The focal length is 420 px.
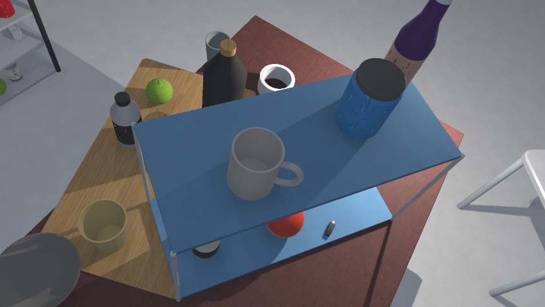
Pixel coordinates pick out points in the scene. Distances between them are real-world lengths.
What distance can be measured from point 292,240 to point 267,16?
168.6 cm

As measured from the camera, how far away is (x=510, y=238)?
1.849 metres

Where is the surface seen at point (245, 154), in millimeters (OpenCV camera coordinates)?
(-42, 2, 640)

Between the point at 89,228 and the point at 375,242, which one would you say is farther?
the point at 375,242

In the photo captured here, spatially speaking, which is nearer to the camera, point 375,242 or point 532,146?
point 375,242

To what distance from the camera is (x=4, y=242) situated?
1487 mm

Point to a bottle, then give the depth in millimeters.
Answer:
[124, 118], 881 millimeters

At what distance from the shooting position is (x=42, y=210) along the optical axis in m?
1.568

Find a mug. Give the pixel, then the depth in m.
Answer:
(258, 157), 0.648 m

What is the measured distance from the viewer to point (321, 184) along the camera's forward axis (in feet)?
2.160

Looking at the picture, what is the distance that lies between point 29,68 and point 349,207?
5.358ft

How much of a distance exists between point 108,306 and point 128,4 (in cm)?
180.5

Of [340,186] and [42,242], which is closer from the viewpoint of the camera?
[340,186]

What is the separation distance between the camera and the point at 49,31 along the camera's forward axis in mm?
2004

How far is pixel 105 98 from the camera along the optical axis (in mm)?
1863

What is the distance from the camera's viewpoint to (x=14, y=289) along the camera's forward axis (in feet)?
2.561

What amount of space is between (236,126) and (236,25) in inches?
66.28

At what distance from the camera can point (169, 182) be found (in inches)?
24.27

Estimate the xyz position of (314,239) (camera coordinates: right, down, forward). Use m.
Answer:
(0.094, 0.191, 0.927)
